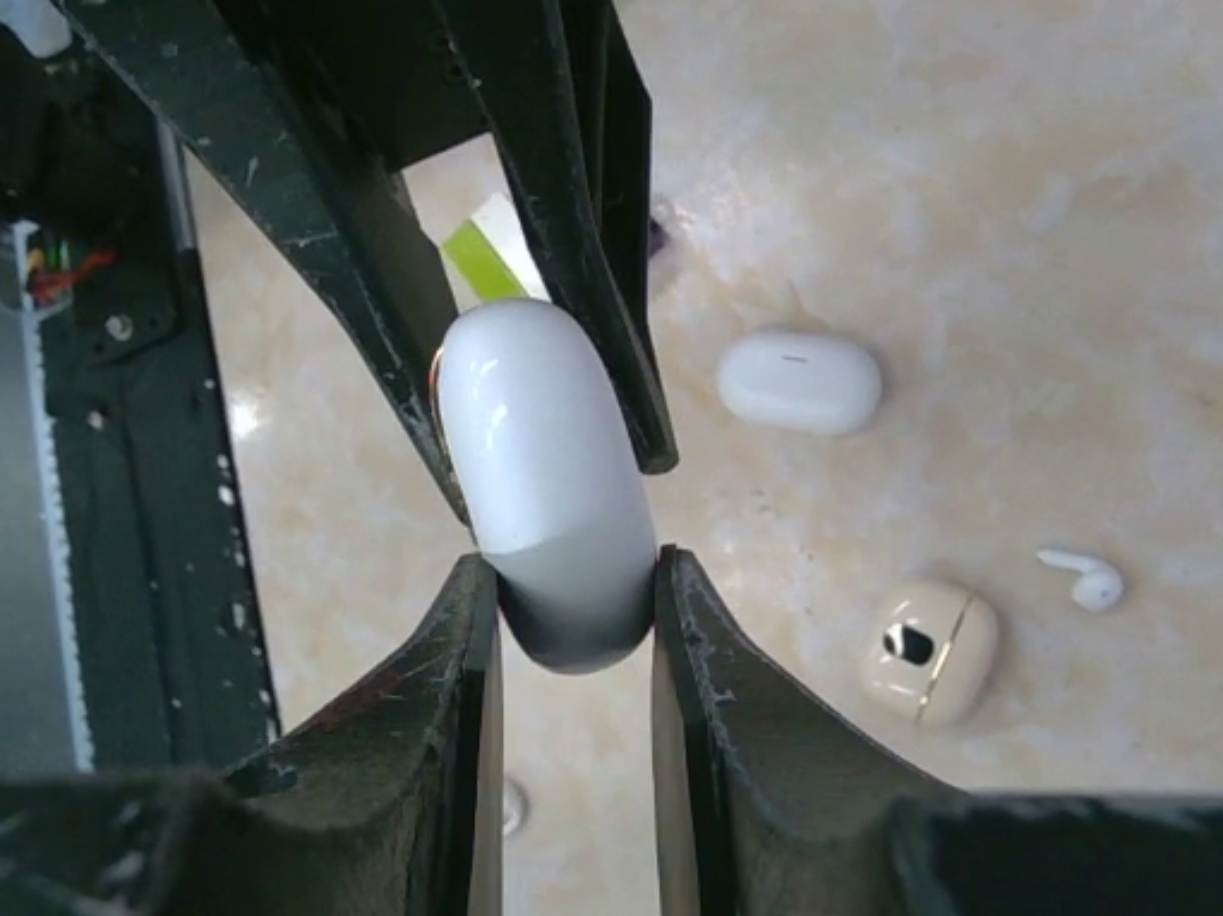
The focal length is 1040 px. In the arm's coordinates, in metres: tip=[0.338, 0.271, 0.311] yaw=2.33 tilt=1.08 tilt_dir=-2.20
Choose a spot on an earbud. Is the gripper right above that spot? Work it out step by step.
Earbud: pixel (1101, 583)
Where the gripper would land: (591, 572)
Error right in the picture ≈ 0.099 m
Error up in the picture ≈ 0.005 m
Picture right, in the arm's axes = (cos(yaw), sin(yaw)) = (cos(2.33), sin(2.33)) = (-0.688, 0.725)
Picture up, in the arm's axes = (-sin(yaw), cos(yaw)) = (-0.725, -0.688)
Move = error right · picture right + error up · picture up = 0.099 · (-0.688, 0.725) + 0.005 · (-0.725, -0.688) = (-0.072, 0.068) m
New position = tip + move = (0.338, 0.271) + (-0.072, 0.068) = (0.266, 0.339) m
Distance to move = √((-0.072)² + 0.068²) = 0.099 m
Lined up (within 0.02 m)? 0.099 ≥ 0.02, so no
